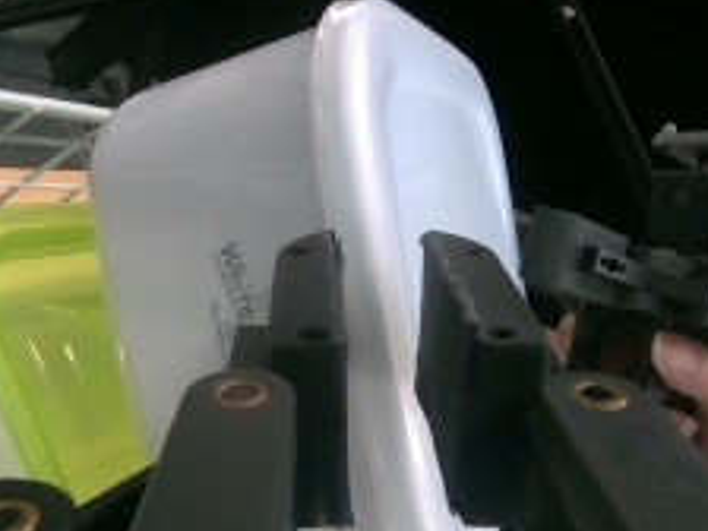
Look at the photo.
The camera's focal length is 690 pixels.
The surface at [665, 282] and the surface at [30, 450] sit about twenty centimetres from each other.
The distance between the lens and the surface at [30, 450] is twelve centimetres.
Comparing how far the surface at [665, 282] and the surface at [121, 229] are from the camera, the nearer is the surface at [121, 229].
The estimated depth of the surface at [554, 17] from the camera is one hundred twenty-five centimetres.
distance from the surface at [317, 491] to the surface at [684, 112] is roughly one hundred twenty-nine centimetres
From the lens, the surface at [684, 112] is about one hundred twenty centimetres away.
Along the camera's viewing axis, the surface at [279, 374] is eight centimetres out.
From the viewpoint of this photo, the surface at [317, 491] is eight centimetres away.
